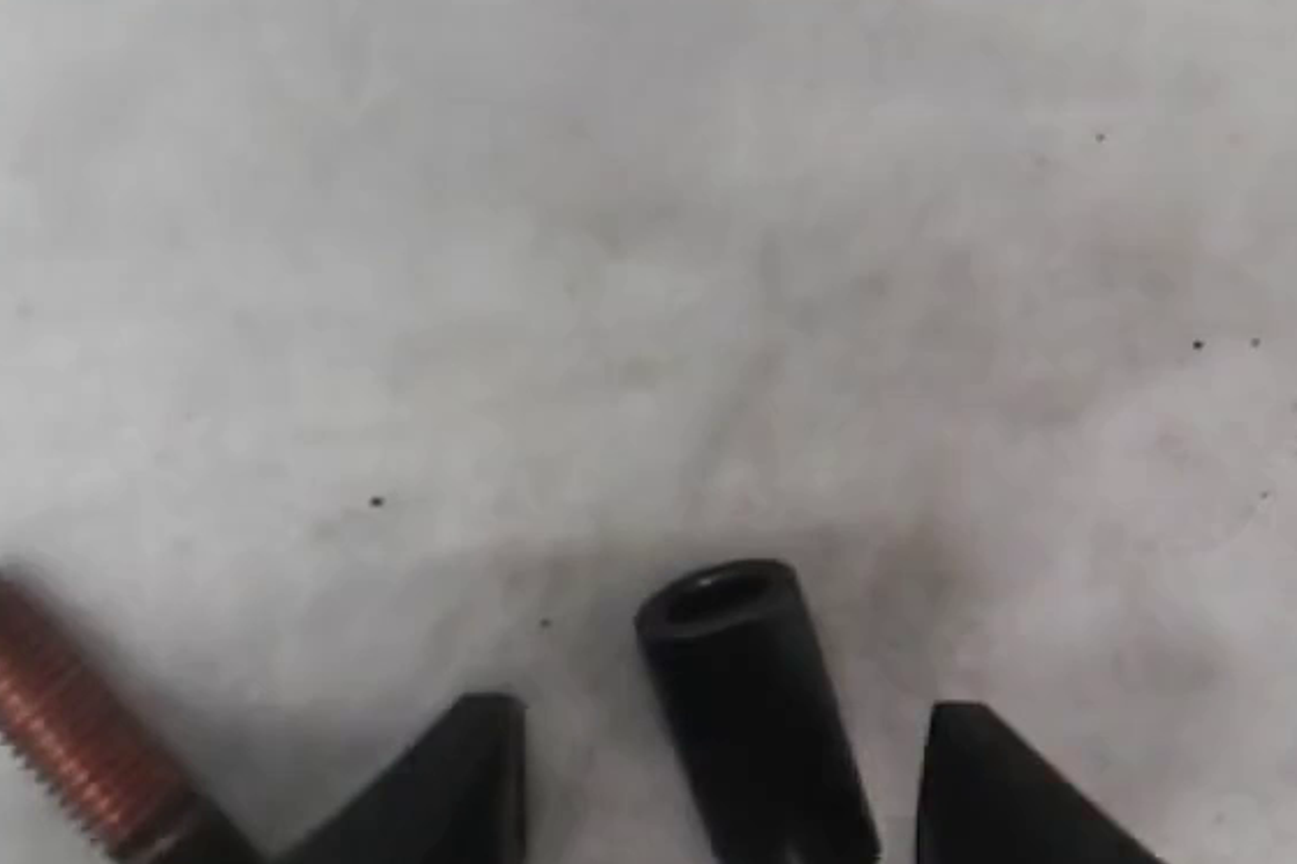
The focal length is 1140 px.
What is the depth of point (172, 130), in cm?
10.4
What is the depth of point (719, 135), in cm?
11.9
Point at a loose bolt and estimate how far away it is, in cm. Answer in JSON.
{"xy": [75, 721], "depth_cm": 10.4}
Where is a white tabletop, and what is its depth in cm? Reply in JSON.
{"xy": [943, 221], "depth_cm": 12.7}
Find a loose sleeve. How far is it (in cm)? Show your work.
Location: (758, 735)
Edge pixels: (682, 764), (839, 715)
Size in pixels = √((839 - 682)² + (764 - 715)²) = 164 px
Actual size ≈ 1.7 cm
Distance from the camera = focal length × actual size / size in pixels = 1140 × 1.7 / 164 = 11.8 cm
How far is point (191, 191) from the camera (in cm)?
10.6
